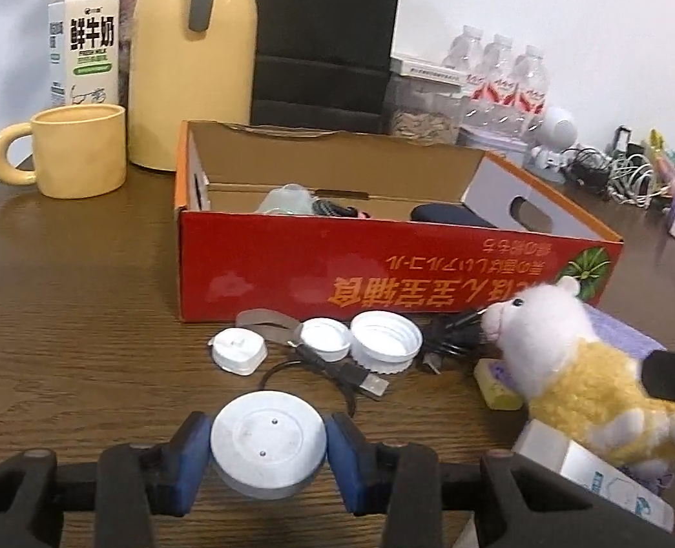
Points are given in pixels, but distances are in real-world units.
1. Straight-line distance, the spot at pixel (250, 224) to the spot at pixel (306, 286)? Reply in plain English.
Straight-line distance, the spot at pixel (250, 224) to the spot at pixel (306, 286): 5.2 cm.
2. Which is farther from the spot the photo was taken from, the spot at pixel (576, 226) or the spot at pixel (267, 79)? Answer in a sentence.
For the spot at pixel (576, 226) versus the spot at pixel (267, 79), the deeper object is the spot at pixel (267, 79).
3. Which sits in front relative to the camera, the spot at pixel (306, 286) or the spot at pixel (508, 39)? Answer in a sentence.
Comparing how far the spot at pixel (306, 286) and the spot at pixel (508, 39) are from the camera, the nearer is the spot at pixel (306, 286).
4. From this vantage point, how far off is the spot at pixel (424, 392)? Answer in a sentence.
In this image, the depth of the spot at pixel (424, 392) is roughly 25.5 cm.
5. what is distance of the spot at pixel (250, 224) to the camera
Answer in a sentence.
Measured from the camera, the spot at pixel (250, 224) is 24.3 cm away.
